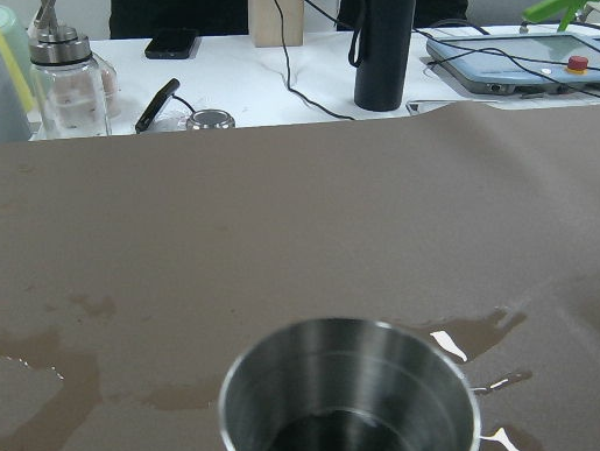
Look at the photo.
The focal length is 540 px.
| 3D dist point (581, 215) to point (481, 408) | 20.1cm |
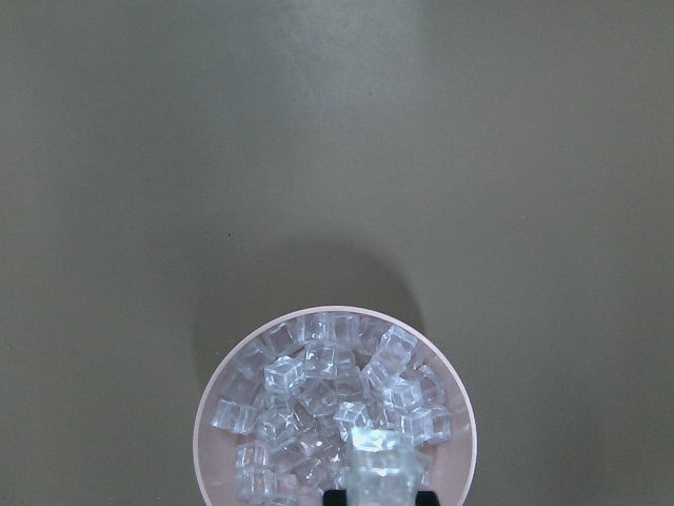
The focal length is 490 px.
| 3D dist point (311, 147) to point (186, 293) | 16.7cm |
